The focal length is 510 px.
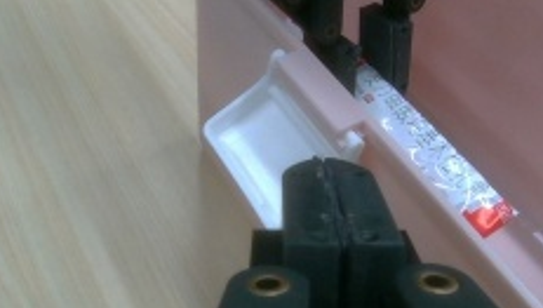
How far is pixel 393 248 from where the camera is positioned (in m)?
0.074

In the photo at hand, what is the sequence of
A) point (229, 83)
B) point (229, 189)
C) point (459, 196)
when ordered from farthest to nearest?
point (229, 189)
point (229, 83)
point (459, 196)

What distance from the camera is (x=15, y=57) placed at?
12.58 inches

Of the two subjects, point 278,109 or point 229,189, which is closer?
point 278,109

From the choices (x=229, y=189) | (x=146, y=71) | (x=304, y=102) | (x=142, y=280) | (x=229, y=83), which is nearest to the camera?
(x=304, y=102)

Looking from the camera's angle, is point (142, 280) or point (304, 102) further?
point (142, 280)

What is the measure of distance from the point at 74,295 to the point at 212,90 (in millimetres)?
111

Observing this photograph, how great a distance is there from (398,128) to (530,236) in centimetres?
13.1

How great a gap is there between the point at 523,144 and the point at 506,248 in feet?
0.188

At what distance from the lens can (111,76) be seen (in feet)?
1.046

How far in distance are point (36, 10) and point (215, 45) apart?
20.1 cm

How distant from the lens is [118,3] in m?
0.366

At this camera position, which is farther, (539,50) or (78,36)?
(78,36)

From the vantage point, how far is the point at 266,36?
16.6cm

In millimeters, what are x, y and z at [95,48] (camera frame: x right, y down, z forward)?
(-114, -68, 334)

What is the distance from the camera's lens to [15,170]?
267 mm

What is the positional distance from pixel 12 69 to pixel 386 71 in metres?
0.230

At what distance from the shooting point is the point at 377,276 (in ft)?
0.244

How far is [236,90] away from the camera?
0.681ft

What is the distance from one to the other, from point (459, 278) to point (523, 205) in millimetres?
242

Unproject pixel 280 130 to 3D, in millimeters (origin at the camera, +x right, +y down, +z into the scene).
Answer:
(3, -7, 158)

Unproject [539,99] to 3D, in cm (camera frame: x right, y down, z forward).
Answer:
(13.8, -2.8, 26.1)

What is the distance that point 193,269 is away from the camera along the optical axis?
243mm
